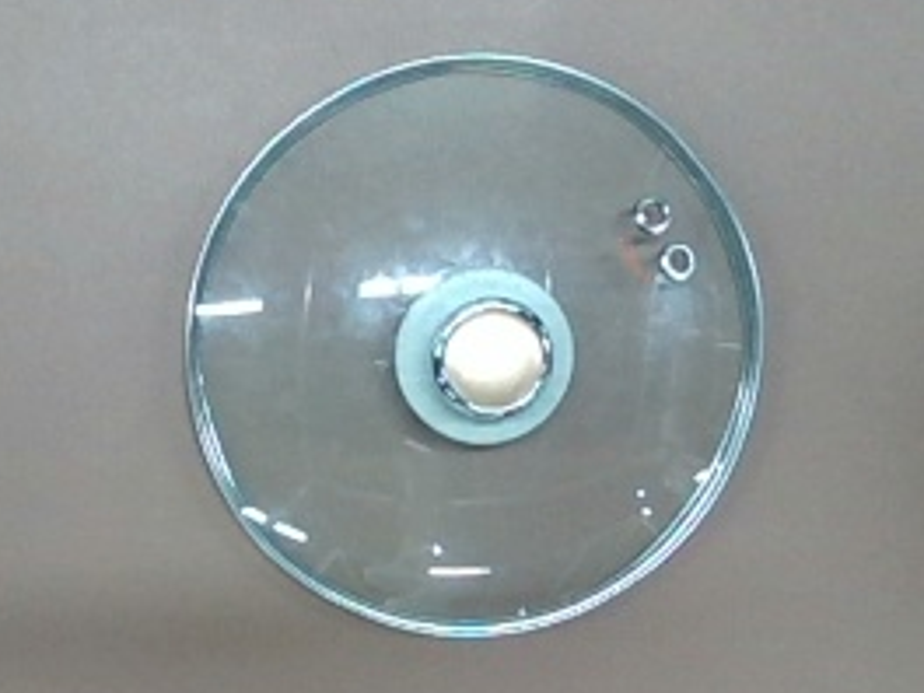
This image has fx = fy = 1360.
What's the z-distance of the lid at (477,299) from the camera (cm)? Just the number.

51.7

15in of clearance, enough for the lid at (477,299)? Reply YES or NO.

YES

